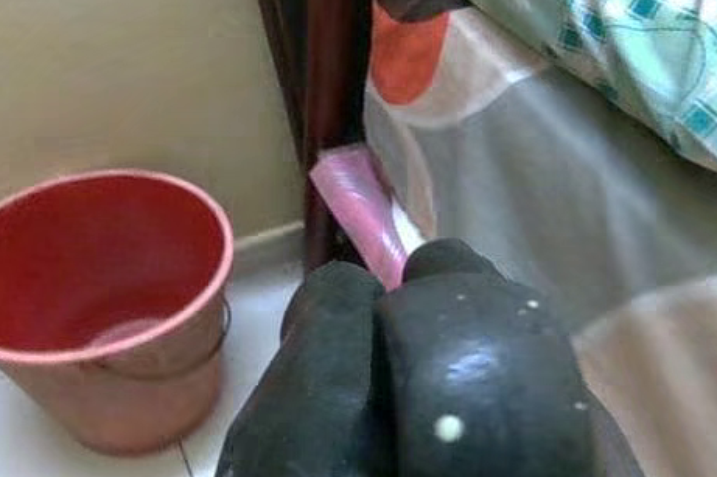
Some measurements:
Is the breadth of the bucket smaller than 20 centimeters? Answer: No.
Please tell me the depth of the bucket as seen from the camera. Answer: It's roughly 80.4 centimeters from the lens.
